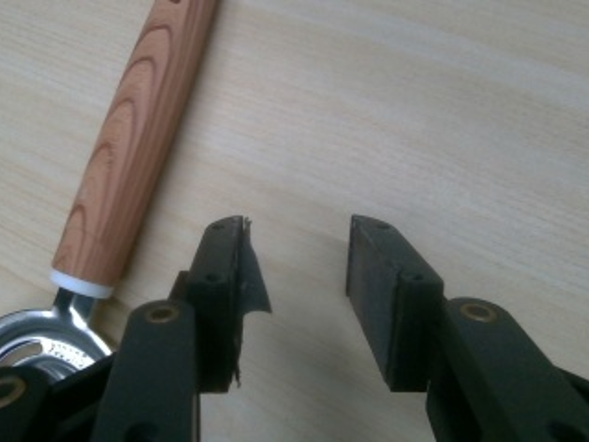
Prompt: How far does point 192,111 lie from the point of view of this shot? Use a full sentence.
Response: Judging by eye, point 192,111 is 142 mm from the camera.

Prompt: Point 477,267 is less than 70 mm from camera, true? Answer yes or no.
Response: no

Prompt: Could you estimate how far point 560,164 is from the camera? Use a full sentence.
Response: Point 560,164 has a depth from the camera of 129 mm.

Prompt: Point 166,104 is how far from the camera? Use a full sentence.
Response: The photo places point 166,104 at a depth of 132 mm.

